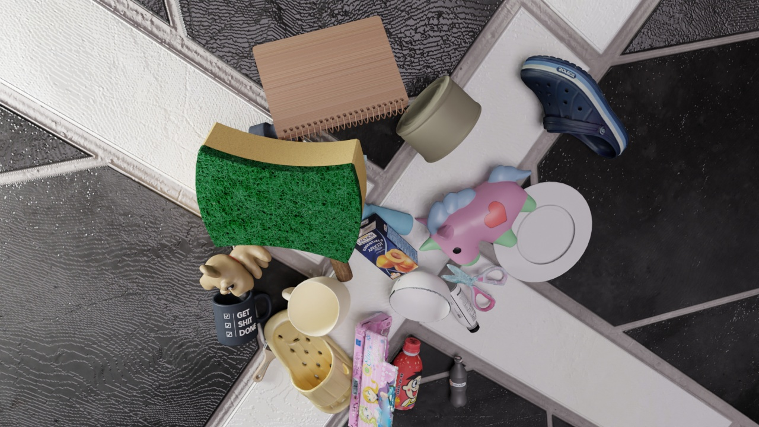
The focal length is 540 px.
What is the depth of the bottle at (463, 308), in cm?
106.4
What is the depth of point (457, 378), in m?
1.098
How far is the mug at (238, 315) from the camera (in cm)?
96.9
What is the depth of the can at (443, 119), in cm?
89.6
